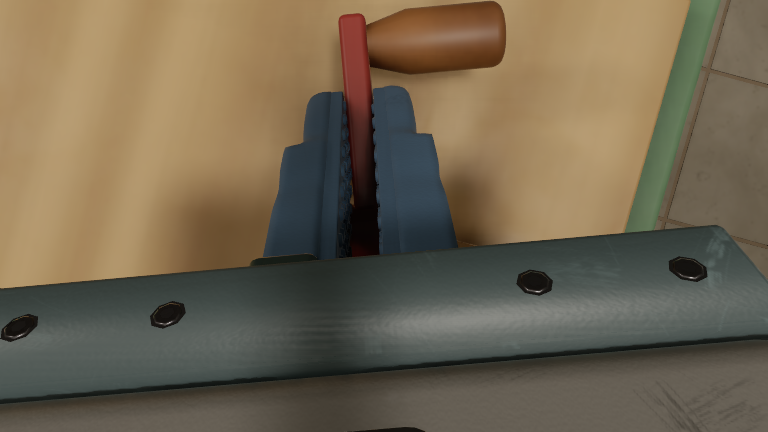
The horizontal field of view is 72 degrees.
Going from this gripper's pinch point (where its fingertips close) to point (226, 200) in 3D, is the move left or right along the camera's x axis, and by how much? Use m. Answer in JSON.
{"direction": "left", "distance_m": 0.052}

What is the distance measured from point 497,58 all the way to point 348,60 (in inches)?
1.71

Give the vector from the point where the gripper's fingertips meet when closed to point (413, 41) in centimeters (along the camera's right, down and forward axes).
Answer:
(1.5, -2.0, -1.0)

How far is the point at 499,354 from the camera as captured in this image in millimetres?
65

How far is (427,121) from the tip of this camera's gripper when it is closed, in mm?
44

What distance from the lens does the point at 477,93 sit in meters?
0.198

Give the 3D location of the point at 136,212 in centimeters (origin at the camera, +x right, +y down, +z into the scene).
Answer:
(-9.3, -0.1, 20.0)

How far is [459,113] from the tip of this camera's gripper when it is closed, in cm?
5.2

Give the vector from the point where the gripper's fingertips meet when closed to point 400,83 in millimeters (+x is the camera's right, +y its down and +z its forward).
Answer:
(13, -20, 37)

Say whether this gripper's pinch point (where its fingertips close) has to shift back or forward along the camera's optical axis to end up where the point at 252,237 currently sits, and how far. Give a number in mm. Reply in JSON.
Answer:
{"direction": "forward", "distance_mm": 39}

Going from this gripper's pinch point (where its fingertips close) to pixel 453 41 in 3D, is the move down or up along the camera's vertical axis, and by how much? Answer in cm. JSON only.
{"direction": "up", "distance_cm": 2.0}

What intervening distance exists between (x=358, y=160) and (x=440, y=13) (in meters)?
0.048

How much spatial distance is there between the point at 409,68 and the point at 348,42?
1.9cm

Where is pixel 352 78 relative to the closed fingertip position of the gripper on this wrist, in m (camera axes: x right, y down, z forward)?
(-0.002, -0.010, -0.009)

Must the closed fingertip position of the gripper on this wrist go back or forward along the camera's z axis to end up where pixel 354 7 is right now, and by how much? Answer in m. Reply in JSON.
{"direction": "forward", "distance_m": 0.035}

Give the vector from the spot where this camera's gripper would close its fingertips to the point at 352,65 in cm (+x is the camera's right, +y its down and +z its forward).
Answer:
(-0.2, -1.4, -0.8)

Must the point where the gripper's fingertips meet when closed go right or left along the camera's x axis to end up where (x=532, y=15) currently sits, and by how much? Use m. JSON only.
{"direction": "right", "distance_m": 0.062}

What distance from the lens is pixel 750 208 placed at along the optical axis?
105.7cm

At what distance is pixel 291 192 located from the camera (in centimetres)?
11.6

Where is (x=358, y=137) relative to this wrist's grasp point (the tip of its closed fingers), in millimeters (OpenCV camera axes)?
(0, 7, -9)
